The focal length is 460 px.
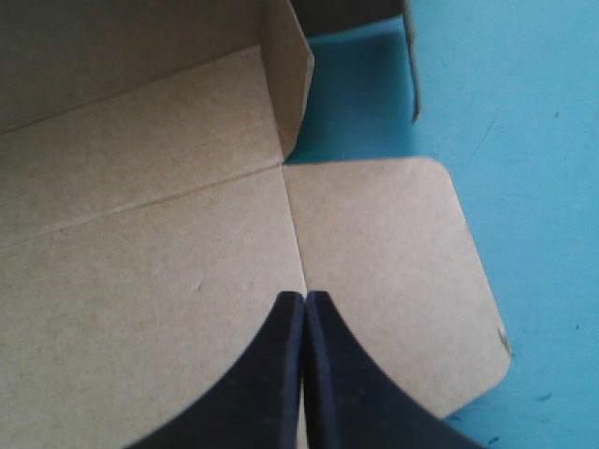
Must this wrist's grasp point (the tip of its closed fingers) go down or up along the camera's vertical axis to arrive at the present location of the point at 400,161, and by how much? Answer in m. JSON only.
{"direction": "up", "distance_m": 0.057}

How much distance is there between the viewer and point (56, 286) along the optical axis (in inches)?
12.16

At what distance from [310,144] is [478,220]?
112mm

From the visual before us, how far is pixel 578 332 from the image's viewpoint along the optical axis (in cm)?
22.8

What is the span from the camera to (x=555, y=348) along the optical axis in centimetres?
22.8

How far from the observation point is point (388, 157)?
28.5cm

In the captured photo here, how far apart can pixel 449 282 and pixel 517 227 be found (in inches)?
1.85

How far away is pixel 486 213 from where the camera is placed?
25.9cm

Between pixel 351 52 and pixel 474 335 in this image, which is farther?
pixel 351 52

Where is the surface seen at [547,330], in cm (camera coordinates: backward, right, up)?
(-23.2, 12.3, -6.4)

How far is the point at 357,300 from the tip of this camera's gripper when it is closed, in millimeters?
143

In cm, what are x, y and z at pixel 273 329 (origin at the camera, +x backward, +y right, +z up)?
(-9.6, -0.5, -2.6)

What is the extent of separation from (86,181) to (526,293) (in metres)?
0.290

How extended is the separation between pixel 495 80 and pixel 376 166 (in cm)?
9.0

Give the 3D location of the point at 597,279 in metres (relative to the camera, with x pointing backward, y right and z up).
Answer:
(-0.235, 0.151, -0.039)

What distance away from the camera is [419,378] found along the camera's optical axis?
0.787ft

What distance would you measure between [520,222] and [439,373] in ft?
0.303

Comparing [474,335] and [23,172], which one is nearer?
[474,335]

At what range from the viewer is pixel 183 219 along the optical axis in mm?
304

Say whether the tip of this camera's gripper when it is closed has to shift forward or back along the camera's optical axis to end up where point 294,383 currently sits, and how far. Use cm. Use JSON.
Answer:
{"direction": "back", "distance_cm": 4.4}

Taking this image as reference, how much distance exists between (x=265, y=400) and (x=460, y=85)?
26.4 centimetres

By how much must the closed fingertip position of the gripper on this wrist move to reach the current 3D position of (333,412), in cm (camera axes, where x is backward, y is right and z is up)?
(5.4, 0.4, 0.1)

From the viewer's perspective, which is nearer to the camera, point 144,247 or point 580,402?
point 580,402

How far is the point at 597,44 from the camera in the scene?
279 mm

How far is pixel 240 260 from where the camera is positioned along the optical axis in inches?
11.24
